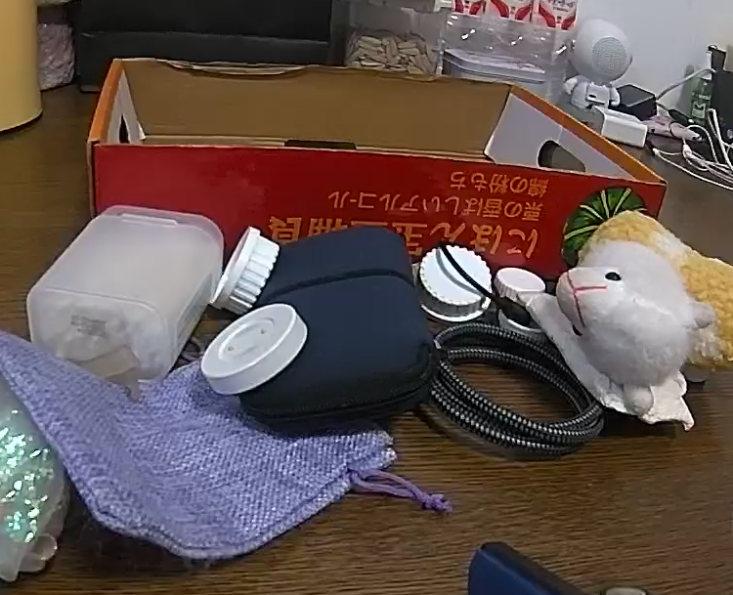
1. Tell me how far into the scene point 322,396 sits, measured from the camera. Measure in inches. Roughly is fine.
Point 322,396 lies at roughly 10 inches from the camera.
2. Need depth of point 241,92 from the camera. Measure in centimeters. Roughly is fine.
The distance between the lens and point 241,92 is 55 centimeters.
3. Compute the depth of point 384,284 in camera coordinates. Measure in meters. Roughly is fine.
The range from the camera to point 384,284 is 0.29 meters.
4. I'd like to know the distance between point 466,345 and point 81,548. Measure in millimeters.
Between point 466,345 and point 81,548, the distance is 200 millimeters.
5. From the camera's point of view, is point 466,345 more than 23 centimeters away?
yes
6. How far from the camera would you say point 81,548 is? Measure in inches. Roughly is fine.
In this image, the depth of point 81,548 is roughly 8 inches.
